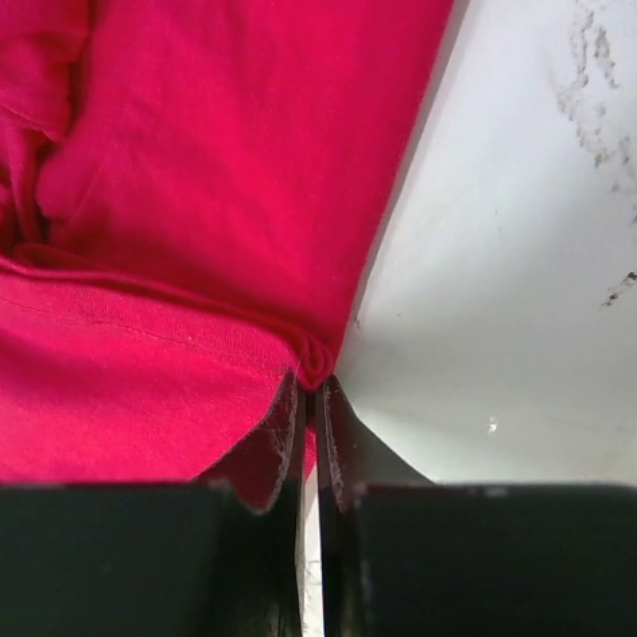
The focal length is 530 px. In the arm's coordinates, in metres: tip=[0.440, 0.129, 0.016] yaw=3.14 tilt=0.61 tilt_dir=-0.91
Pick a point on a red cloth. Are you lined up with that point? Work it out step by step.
Red cloth: at (116, 272)
Going straight down, the gripper lands at: (313, 387)
Offset right in the picture ≈ -0.061 m
Offset up in the picture ≈ 0.028 m
Picture right, in the arm's axes = (cos(yaw), sin(yaw)) = (cos(3.14), sin(3.14)) = (-1.000, 0.002)
Picture up, in the arm's axes = (-sin(yaw), cos(yaw)) = (-0.002, -1.000)
Move = offset right × picture right + offset up × picture up = -0.061 × (-1.000, 0.002) + 0.028 × (-0.002, -1.000) = (0.061, -0.028) m
New position = tip + move = (0.440, 0.129) + (0.061, -0.028) = (0.501, 0.101) m
Length of the move = √(0.061² + (-0.028)²) = 0.067 m
Lined up (within 0.02 m)? 0.067 ≥ 0.02, so no
